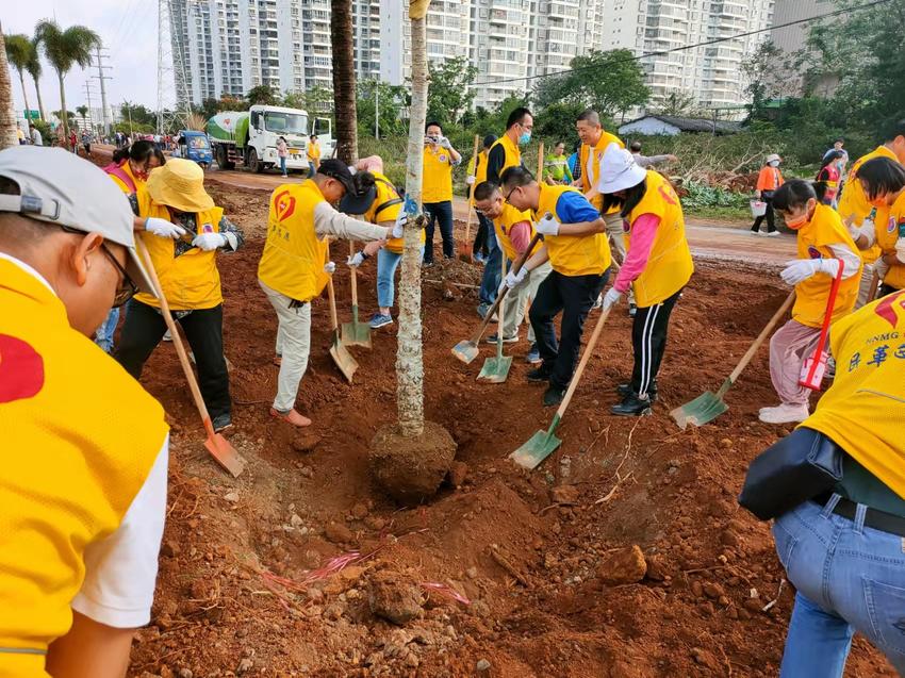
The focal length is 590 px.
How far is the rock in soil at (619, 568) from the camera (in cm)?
280.3
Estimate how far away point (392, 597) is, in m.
2.605
